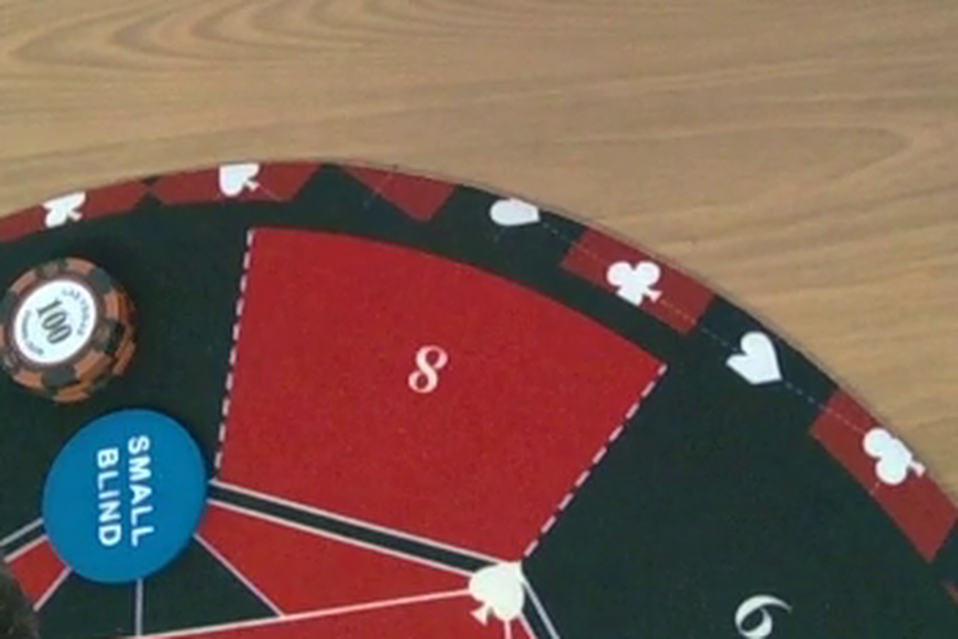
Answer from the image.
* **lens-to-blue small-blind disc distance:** 30.6 centimetres
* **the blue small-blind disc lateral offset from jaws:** Left: 10.7 centimetres
